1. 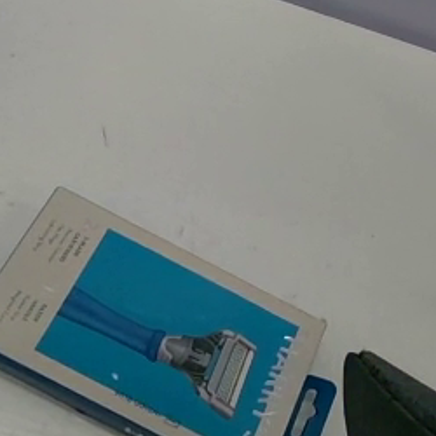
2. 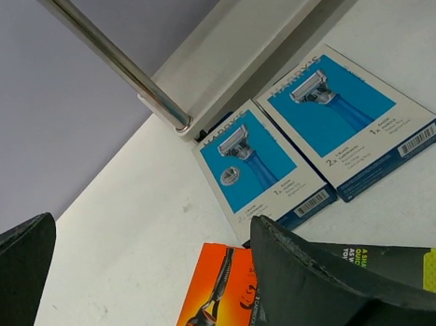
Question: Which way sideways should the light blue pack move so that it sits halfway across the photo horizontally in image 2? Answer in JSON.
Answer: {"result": "left"}

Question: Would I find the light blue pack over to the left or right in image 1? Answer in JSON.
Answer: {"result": "left"}

